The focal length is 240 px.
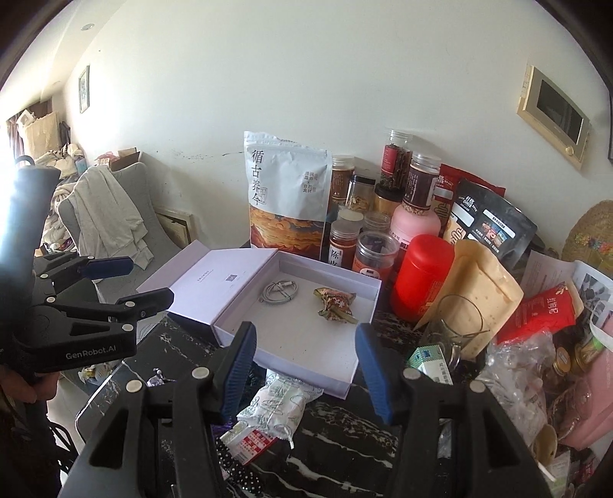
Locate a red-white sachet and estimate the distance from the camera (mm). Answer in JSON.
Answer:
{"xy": [248, 440], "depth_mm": 248}

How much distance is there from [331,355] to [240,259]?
0.275m

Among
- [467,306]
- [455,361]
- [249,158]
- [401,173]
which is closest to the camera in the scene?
[455,361]

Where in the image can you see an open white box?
(340, 379)

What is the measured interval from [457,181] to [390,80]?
282mm

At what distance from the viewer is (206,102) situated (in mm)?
609

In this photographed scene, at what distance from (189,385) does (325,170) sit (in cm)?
39.7

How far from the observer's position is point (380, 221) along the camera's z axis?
1.608 ft

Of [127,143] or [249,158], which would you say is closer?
[249,158]

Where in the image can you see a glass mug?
(453, 326)

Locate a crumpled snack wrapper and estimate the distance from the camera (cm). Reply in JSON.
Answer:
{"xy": [335, 304], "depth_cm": 39.6}

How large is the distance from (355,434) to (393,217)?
1.376 feet

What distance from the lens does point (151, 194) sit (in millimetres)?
1009

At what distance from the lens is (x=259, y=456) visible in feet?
0.781

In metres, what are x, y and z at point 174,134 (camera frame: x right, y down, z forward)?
(-0.528, -0.526, 0.738)

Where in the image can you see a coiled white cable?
(279, 292)

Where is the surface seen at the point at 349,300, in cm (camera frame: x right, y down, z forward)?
(8.6, 6.8, 44.0)

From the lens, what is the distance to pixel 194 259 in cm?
57.0

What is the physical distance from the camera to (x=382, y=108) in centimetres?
44.0

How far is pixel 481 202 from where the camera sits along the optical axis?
336 millimetres

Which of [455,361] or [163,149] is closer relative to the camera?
[455,361]

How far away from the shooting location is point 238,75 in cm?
51.7

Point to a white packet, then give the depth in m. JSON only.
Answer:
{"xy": [280, 406], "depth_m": 0.263}
